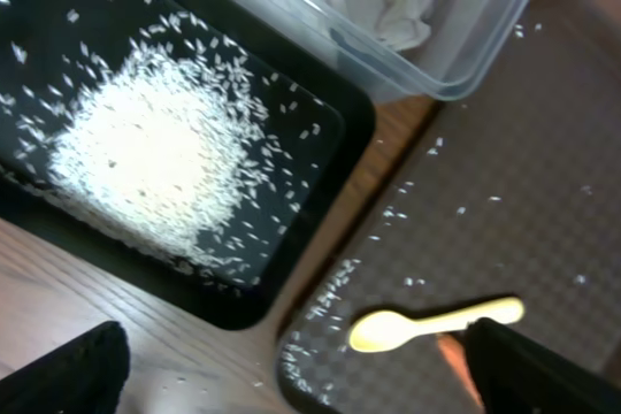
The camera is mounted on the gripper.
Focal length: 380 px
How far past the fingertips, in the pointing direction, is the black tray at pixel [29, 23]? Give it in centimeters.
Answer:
20.4 centimeters.
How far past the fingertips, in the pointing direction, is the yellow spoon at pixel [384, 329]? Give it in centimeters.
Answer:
16.1 centimeters.
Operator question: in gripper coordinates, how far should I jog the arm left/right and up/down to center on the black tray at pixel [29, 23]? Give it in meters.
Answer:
The sideways and vertical offset from the gripper's axis to the black tray at pixel [29, 23] is 0.176 meters to the left and 0.074 meters up.
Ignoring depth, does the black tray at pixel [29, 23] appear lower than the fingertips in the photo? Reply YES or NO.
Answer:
NO.
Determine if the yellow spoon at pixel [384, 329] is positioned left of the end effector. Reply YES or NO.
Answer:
NO
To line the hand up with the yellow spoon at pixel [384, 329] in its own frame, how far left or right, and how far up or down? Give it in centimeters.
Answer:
It's 7.5 centimeters to the right and 15.3 centimeters down.
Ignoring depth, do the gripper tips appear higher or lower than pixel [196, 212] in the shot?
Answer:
In the shot, the gripper tips appear lower than pixel [196, 212].
